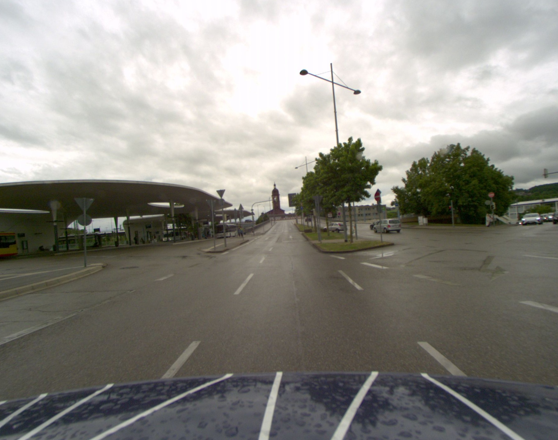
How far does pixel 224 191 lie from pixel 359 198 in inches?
463

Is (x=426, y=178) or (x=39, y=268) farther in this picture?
(x=426, y=178)

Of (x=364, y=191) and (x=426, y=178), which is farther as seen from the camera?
(x=426, y=178)

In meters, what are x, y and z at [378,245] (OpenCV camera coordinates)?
(6.23, 1.60, 17.57)

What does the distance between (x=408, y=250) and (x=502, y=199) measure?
45.4 metres

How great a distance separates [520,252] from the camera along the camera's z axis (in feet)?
39.4

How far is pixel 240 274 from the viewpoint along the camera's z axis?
1037 cm

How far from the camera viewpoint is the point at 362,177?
17816 millimetres

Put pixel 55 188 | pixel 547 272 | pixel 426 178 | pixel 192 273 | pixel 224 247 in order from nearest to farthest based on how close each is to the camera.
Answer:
pixel 547 272 → pixel 192 273 → pixel 224 247 → pixel 55 188 → pixel 426 178

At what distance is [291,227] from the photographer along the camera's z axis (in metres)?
58.7

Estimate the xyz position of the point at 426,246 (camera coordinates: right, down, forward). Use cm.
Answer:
(867, 156, 1642)

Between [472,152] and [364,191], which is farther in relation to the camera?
[472,152]

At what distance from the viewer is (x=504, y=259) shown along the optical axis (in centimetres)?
1049

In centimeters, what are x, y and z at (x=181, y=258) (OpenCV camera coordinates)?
(-616, 244, 1791)

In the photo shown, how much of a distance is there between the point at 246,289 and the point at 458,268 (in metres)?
6.96

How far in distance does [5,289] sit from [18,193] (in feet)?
95.3

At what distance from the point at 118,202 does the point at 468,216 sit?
2094 inches

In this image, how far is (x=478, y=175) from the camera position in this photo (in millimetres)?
39686

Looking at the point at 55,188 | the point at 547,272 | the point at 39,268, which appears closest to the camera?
the point at 547,272

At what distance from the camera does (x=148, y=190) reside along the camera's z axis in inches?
1381

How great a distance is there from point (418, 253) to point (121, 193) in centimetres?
3318

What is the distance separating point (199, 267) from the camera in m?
12.8

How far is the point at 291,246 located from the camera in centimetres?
2135
